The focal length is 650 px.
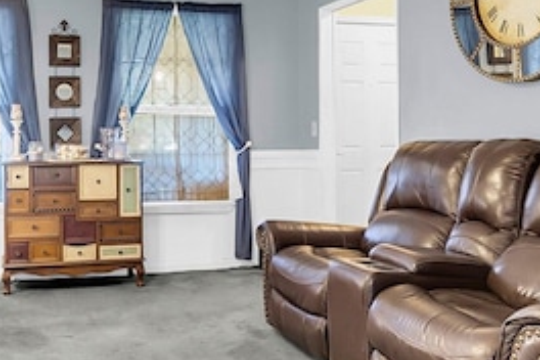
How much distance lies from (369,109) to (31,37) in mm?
2957

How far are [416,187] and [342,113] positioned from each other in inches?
82.7

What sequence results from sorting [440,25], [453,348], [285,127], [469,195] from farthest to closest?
[285,127]
[440,25]
[469,195]
[453,348]

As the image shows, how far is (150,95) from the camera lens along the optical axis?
5.46 metres

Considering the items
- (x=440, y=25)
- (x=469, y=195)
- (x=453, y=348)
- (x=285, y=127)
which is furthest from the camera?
(x=285, y=127)

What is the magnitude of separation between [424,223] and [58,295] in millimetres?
2606

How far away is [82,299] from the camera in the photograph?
4.49 meters

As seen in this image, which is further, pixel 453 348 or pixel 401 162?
pixel 401 162

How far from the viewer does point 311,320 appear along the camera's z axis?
11.0 ft

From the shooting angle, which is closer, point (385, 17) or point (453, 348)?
point (453, 348)

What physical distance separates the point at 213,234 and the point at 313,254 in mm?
2150

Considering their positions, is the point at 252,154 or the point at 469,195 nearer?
the point at 469,195

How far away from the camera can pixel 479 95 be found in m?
3.91

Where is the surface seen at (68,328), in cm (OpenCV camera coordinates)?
(-121, 89, 380)

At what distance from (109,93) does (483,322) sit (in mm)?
3587

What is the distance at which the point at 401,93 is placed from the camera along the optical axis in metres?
4.59

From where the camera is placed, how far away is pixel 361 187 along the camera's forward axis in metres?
5.91

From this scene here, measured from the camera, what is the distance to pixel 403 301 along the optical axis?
2657 mm

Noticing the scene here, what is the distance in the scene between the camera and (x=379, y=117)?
5.95 m

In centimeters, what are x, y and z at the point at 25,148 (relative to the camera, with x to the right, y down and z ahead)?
(-194, -25, 490)

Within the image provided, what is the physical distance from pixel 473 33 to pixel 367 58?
2.06m

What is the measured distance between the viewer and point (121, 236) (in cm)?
491

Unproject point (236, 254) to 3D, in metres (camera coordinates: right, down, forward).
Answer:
(-0.32, 0.64, 5.74)
